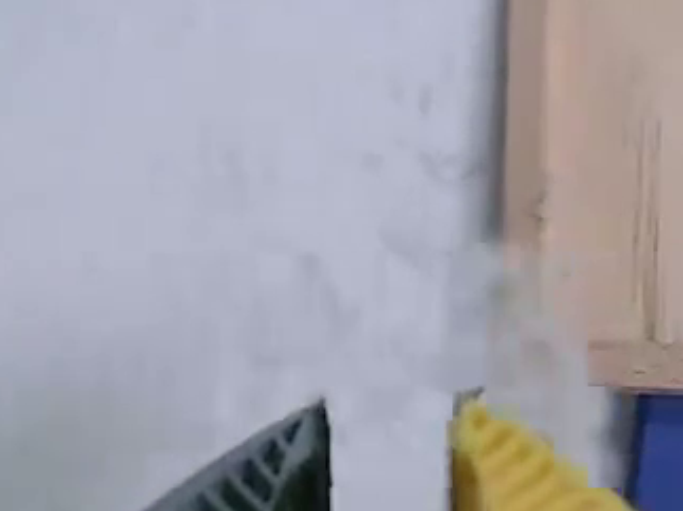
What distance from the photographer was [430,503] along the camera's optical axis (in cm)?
22.8

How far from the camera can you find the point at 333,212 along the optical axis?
23.4 cm

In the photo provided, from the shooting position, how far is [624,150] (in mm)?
216

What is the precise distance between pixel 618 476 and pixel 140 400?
11.4 cm

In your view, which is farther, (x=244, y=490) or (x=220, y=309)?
(x=220, y=309)

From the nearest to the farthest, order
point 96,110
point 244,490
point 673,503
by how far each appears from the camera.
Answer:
point 244,490, point 673,503, point 96,110

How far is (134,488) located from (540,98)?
13.3 cm

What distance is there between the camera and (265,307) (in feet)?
0.770

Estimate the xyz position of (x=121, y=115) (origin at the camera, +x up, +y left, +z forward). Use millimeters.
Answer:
(35, 55, 241)

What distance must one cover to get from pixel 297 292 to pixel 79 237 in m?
0.056

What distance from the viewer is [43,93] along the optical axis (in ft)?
0.799

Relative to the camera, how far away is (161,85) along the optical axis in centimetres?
24.0

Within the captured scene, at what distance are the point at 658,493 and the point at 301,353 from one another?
0.087m

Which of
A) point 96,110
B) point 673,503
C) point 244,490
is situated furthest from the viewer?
point 96,110

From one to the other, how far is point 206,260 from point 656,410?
0.363 ft

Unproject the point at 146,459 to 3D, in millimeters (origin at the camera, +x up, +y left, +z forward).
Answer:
(-49, 47, 235)

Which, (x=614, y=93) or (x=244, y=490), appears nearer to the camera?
(x=244, y=490)

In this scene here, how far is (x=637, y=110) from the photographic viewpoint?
0.217 meters

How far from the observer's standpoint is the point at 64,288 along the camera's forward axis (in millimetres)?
240

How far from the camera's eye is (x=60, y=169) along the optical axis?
9.52 inches

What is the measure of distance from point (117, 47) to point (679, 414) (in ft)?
0.525

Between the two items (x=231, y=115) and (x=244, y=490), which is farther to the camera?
(x=231, y=115)

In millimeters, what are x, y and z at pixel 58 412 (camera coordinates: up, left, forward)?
(-38, 69, 238)
